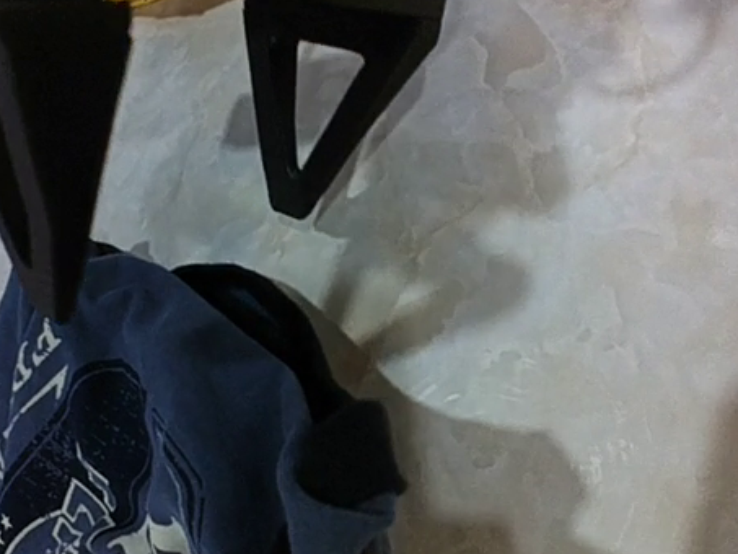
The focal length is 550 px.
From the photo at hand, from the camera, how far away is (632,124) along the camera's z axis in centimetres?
16.9

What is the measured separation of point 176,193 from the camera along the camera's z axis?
0.255 meters

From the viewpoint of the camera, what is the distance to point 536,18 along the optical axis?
19.9 cm

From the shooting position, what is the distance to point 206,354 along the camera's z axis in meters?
0.163

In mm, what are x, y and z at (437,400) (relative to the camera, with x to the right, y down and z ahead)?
(21, 38, 168)

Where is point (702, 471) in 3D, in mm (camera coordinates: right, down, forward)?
(92, 53, 127)

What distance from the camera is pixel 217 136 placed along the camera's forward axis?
0.255 m

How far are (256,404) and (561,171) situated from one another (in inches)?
4.77

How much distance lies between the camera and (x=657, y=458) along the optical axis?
134 mm

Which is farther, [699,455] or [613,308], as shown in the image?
[613,308]

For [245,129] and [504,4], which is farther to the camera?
[245,129]

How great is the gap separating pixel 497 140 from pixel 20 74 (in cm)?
15.9

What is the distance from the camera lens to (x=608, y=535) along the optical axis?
0.435 feet

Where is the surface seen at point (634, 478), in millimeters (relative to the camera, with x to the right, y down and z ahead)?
(74, 55, 135)

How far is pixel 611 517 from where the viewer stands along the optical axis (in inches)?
5.27

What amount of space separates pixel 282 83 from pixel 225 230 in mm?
77

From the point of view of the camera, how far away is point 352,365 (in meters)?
0.183

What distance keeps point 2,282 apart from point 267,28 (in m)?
0.263

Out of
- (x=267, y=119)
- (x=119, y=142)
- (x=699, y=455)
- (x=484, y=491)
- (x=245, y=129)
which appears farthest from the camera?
(x=119, y=142)

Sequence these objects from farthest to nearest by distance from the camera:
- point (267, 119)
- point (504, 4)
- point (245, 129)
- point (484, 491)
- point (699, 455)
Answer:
point (245, 129), point (504, 4), point (267, 119), point (484, 491), point (699, 455)

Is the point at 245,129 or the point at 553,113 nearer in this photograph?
the point at 553,113

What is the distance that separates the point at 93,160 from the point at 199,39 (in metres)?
0.250

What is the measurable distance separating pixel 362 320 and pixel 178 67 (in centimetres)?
20.4
